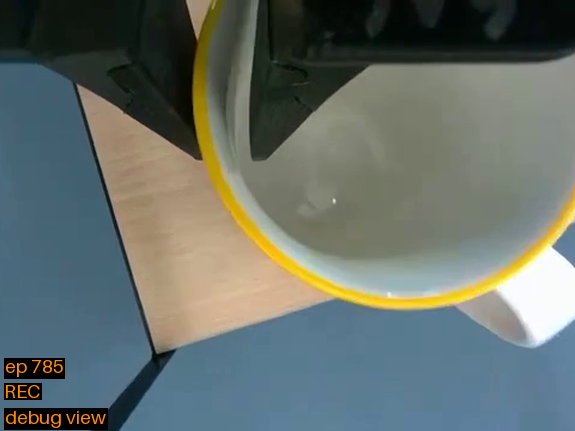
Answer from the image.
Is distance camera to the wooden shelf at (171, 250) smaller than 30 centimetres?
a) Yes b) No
a) Yes
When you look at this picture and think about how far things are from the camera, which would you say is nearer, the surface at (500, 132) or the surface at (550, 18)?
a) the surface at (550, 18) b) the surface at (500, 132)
a) the surface at (550, 18)
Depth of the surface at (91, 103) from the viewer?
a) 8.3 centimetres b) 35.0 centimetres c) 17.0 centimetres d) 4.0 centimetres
c) 17.0 centimetres
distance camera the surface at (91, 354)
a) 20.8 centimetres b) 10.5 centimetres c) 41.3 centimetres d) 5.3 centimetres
a) 20.8 centimetres
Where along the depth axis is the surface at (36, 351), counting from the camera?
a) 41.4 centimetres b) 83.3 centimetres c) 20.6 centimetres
c) 20.6 centimetres
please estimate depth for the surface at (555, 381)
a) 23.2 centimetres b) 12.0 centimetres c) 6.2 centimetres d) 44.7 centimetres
a) 23.2 centimetres
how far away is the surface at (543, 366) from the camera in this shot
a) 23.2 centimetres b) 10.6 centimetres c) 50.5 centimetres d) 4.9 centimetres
a) 23.2 centimetres
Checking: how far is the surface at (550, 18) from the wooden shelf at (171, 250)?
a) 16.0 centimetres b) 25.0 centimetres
a) 16.0 centimetres
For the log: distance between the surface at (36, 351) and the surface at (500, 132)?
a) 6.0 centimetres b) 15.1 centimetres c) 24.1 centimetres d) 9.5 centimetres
c) 24.1 centimetres
